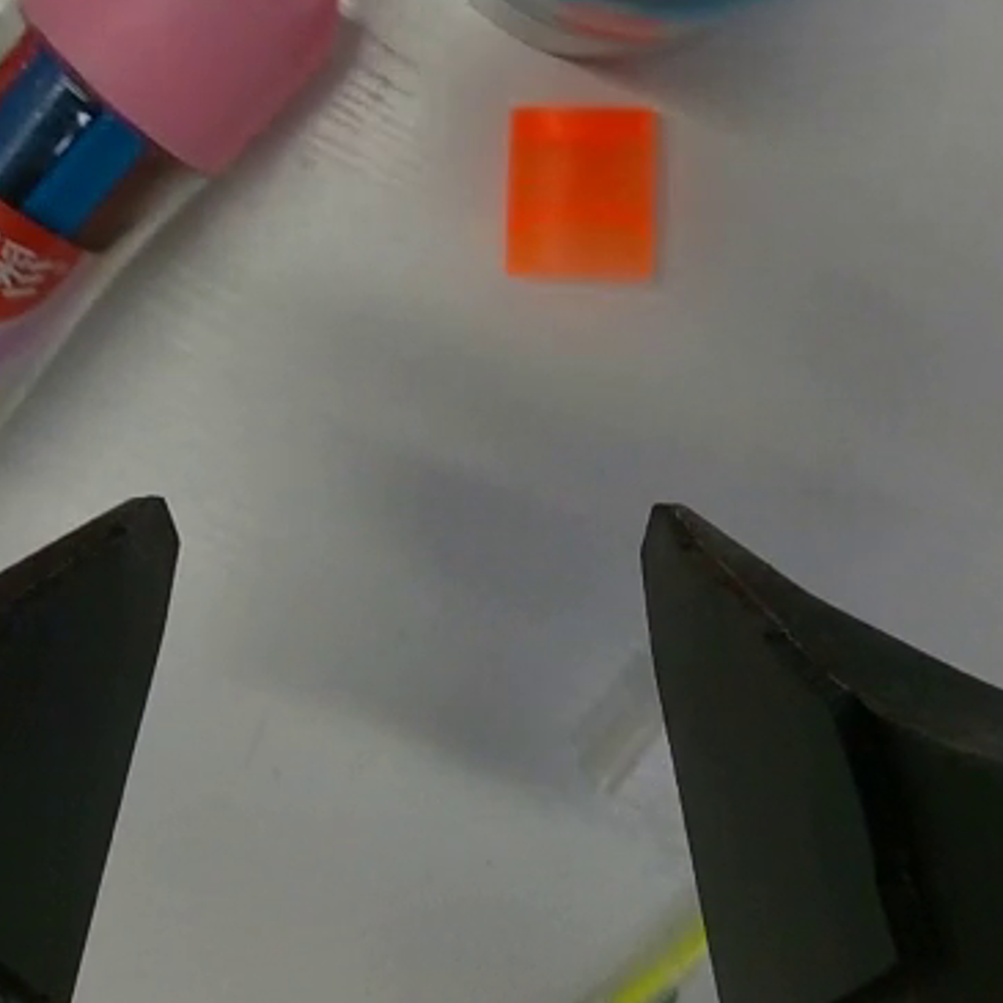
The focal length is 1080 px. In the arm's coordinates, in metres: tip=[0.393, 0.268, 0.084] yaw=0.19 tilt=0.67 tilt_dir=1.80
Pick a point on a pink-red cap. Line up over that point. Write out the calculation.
Pink-red cap: at (196, 42)
Where the gripper would land: (428, 420)
Gap right in the image ~ -0.033 m
Gap up in the image ~ 0.067 m
Image right, in the arm's axes = (cos(yaw), sin(yaw)) = (cos(0.19), sin(0.19)) = (0.982, 0.189)
Image up, in the arm's axes = (-sin(yaw), cos(yaw)) = (-0.189, 0.982)
Move = gap right * image right + gap up * image up = -0.033 * (0.982, 0.189) + 0.067 * (-0.189, 0.982) = (-0.045, 0.060) m
New position = tip + move = (0.393, 0.268) + (-0.045, 0.060) = (0.348, 0.328) m
Length of the move = sqrt((-0.045)**2 + 0.060**2) = 0.075 m
Lined up before the move (within 0.02 m)? 0.075 >= 0.02, so no
